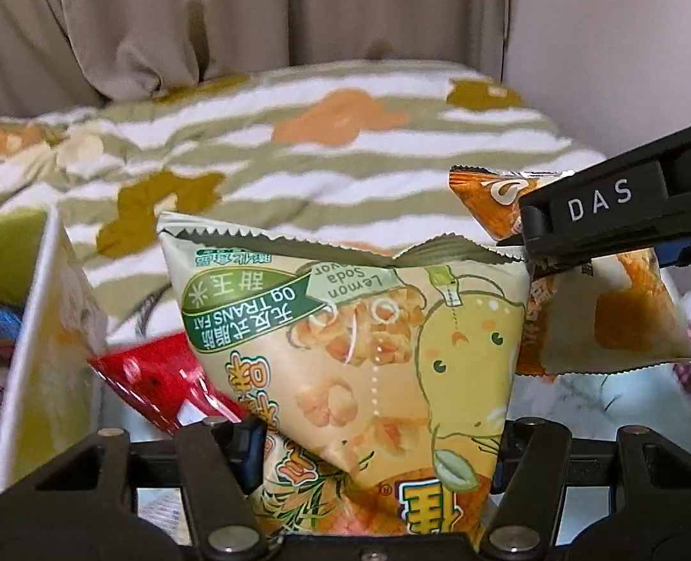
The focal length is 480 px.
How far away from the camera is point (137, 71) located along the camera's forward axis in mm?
1114

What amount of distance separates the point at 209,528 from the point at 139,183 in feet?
2.948

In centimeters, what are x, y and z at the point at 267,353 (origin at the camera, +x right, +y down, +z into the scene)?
(-1.9, 1.8, 11.5)

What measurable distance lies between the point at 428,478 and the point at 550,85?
4.241ft

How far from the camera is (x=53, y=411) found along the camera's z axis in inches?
8.48

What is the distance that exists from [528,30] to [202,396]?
4.369 ft

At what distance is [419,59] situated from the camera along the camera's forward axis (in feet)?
4.360

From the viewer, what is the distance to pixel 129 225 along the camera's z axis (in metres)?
0.773

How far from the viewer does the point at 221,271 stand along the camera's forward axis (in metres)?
0.119

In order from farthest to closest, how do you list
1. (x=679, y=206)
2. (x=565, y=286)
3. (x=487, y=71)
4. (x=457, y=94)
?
(x=487, y=71)
(x=457, y=94)
(x=565, y=286)
(x=679, y=206)

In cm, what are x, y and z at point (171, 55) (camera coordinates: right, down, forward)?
(-47.8, -61.1, 113.3)

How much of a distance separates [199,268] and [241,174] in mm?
740

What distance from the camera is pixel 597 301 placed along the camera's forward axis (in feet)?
0.547

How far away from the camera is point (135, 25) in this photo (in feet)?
3.490

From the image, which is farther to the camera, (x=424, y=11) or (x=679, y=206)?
(x=424, y=11)

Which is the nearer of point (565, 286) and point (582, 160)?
point (565, 286)

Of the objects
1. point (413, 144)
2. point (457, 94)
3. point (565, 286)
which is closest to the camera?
point (565, 286)

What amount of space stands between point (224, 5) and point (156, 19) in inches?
7.26

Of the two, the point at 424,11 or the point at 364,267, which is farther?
the point at 424,11

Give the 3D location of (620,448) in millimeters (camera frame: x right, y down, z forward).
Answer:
(57, 35, 83)

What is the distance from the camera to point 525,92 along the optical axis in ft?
4.148

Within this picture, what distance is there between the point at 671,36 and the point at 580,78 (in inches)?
13.01

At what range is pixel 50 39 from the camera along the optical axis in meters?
1.031
